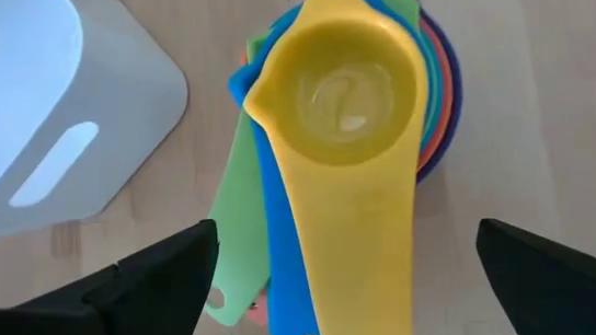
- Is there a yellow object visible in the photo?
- Yes, there is.
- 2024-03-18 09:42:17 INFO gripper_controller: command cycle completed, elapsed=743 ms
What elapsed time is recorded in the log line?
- 743 ms
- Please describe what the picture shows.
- A stack of colorful measuring cups, with a yellow one on top, lies on a light wooden surface beside a translucent whitish object, with two dark gripper fingers at the edges of the view.
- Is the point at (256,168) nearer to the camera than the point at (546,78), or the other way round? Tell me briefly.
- Should be the point at (256,168).
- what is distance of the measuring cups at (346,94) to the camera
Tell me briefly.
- About 13.0 centimeters from the camera.
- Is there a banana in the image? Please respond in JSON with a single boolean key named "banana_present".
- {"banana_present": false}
